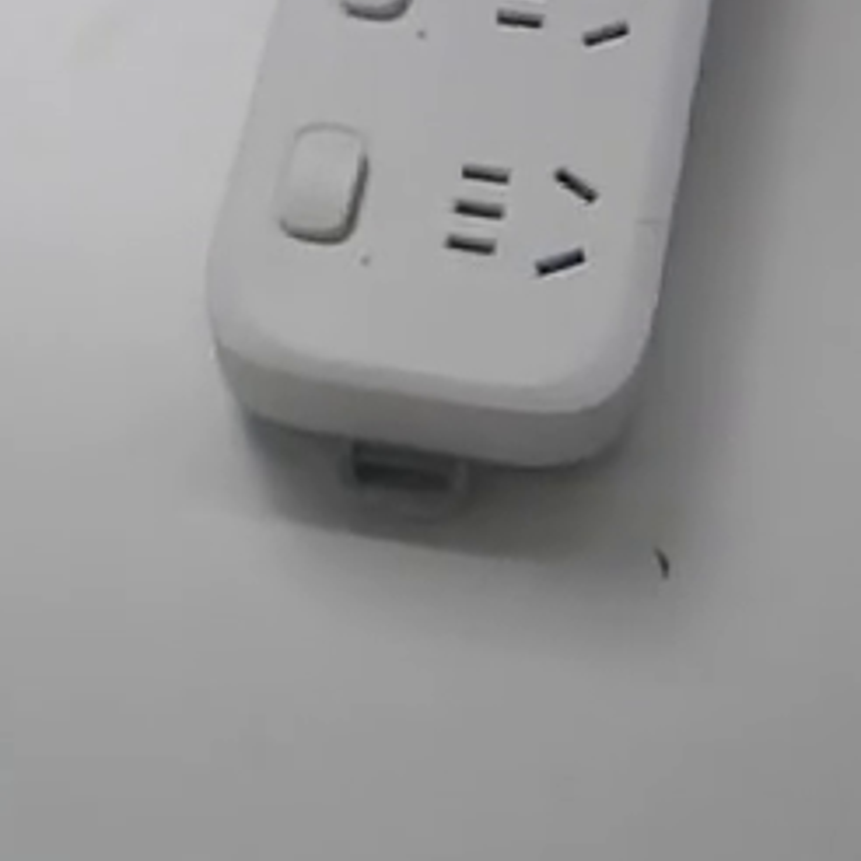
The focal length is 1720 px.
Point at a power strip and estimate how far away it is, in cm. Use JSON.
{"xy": [442, 239], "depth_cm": 27.1}
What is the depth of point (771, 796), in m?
0.265
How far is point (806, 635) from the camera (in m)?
0.274
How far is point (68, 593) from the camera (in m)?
0.283
